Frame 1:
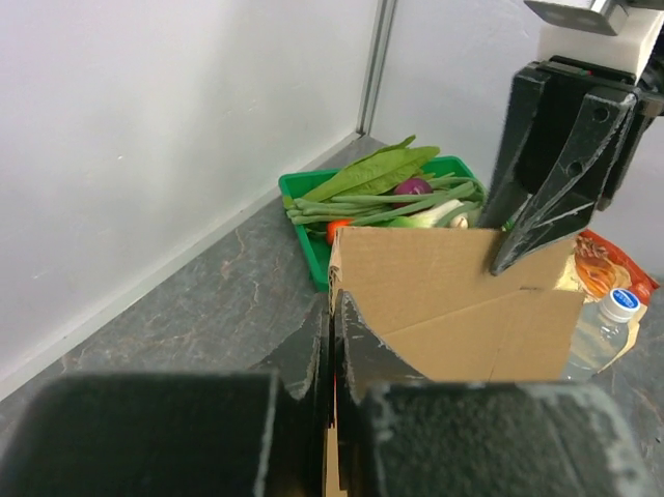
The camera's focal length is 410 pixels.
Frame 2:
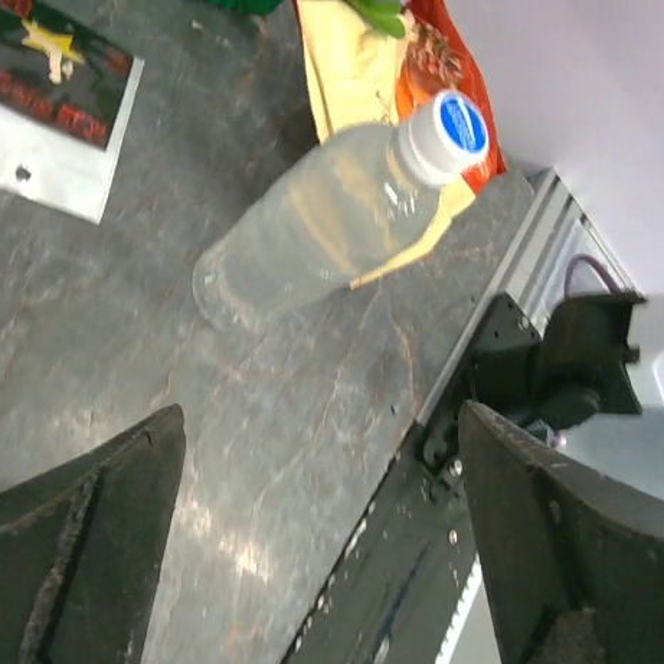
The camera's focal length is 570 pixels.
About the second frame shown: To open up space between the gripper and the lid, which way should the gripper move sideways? left
